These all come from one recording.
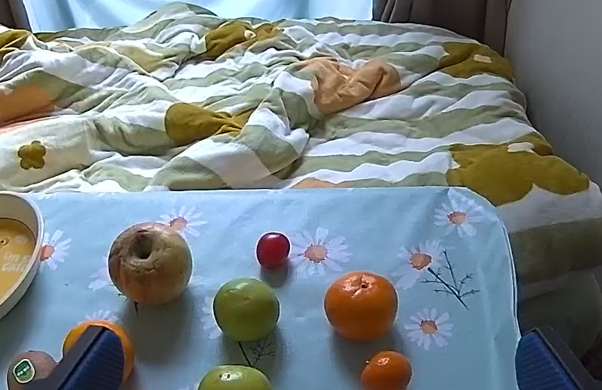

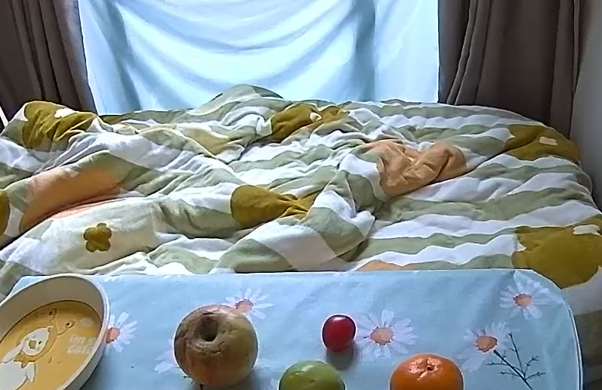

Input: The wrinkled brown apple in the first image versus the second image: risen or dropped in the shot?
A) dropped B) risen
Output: B) risen
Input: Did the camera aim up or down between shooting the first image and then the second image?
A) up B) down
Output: A) up
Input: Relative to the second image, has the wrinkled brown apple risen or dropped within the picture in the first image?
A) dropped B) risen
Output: B) risen
